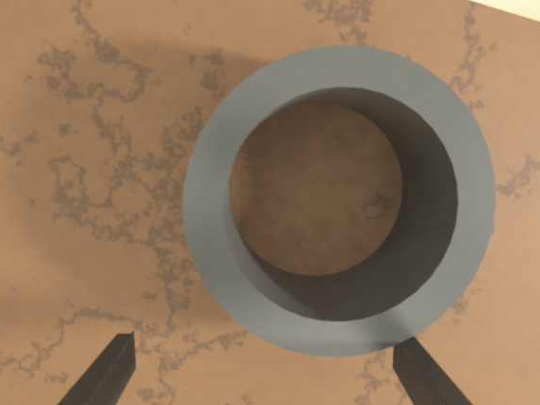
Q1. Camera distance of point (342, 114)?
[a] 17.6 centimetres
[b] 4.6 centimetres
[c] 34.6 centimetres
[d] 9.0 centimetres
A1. [a]

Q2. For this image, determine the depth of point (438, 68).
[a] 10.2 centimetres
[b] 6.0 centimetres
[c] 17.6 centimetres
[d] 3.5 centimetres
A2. [c]

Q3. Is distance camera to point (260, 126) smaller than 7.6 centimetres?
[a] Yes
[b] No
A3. [b]

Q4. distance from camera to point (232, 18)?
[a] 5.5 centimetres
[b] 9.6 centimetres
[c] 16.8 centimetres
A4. [c]

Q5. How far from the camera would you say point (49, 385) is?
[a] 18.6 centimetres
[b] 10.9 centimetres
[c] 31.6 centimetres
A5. [a]

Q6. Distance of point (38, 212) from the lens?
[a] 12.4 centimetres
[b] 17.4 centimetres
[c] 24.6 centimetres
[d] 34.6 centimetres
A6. [b]

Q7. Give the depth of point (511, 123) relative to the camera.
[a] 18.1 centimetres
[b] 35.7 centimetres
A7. [a]

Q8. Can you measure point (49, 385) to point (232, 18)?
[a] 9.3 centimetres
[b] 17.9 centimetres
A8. [b]

